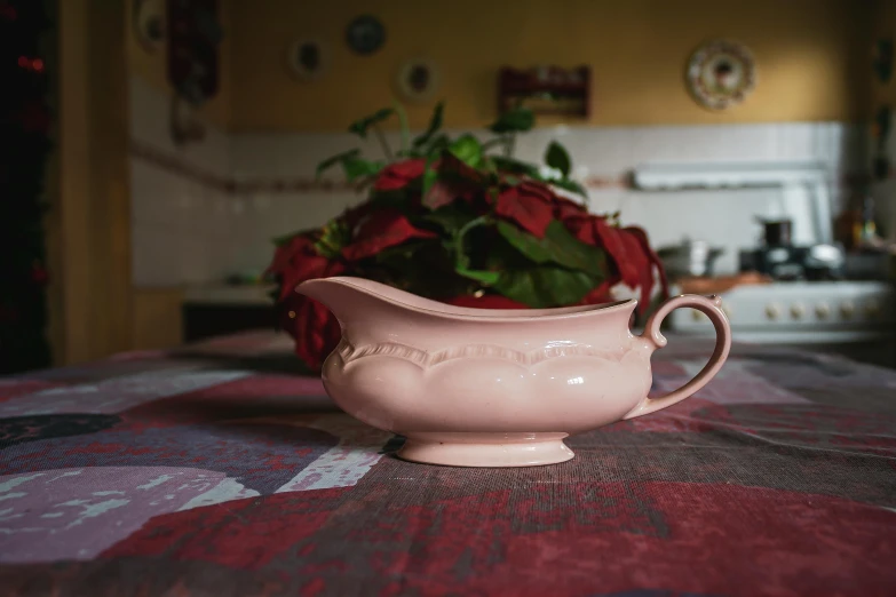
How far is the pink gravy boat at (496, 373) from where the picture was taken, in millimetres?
500 millimetres from the camera.
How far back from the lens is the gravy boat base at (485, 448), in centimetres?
The camera is 52.2 centimetres from the gravy boat base at (485, 448).
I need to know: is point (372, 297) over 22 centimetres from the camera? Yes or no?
yes
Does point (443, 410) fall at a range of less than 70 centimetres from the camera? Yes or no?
yes
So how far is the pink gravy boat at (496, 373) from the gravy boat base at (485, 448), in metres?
Around 0.045 metres, point to point.
